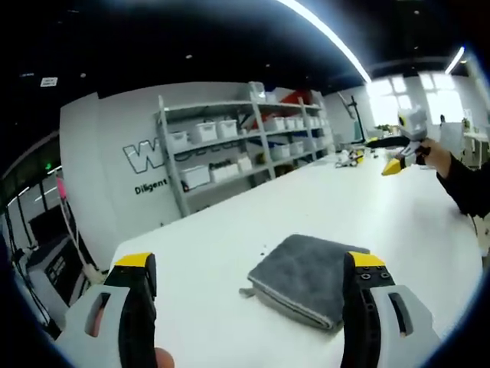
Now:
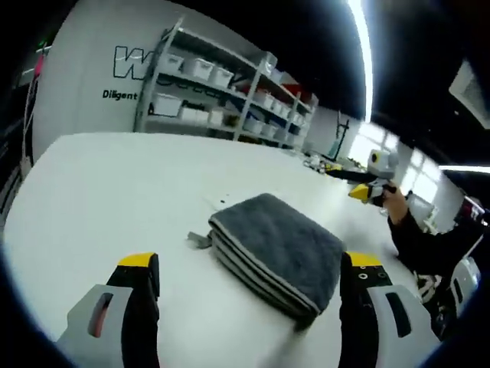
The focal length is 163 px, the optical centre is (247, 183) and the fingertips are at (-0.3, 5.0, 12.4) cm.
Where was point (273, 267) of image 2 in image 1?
[295, 298]
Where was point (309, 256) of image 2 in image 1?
[326, 278]
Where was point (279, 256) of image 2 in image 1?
[300, 287]
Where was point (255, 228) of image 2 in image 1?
[280, 271]
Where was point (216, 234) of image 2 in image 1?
[254, 285]
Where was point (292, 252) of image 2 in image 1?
[310, 279]
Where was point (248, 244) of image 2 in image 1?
[275, 286]
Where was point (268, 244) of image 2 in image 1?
[291, 280]
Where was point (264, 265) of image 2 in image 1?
[288, 299]
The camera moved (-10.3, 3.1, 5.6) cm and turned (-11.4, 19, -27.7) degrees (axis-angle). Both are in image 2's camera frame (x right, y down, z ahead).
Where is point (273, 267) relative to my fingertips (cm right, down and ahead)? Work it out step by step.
Match in image 1: (295, 298)
Lens distortion: too large to triangulate
Depth ≈ 16.2 cm
Right of the camera ≈ 2.9 cm
Down from the camera ≈ 9.4 cm
Offset = (right, down, depth) − fingertips = (2.9, 9.4, 16.2) − (-0.3, 5.0, 12.4) = (3.2, 4.4, 3.8) cm
Would closing now pinch that exact spot? no
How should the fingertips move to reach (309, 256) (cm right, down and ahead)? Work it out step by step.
Match in image 1: (326, 278)
Lens distortion: significant, but it mostly cancels in the depth
Corrected for the turn = (326, 278) rotated by (11.4, -19, 27.7) degrees = (227, 245)
Disparity in x = 227 − 309 = -82 px
Pixels from centre = 227 − 247 = -20 px
Depth = (focal length × move right − pixels from centre × move ahead) ÷ disparity = (163 × (-10.3) − (-20) × 5.6) ÷ (-82) = (-1678.9 − (-112)) ÷ (-82) = -1566.9 ÷ (-82) = 19.1 cm
Right of the camera ≈ 8.3 cm
Down from the camera ≈ 9.8 cm
Offset = (right, down, depth) − fingertips = (8.3, 9.8, 19.1) − (-0.3, 5.0, 12.4) = (8.6, 4.8, 6.7) cm
Would closing now pinch that exact spot? no
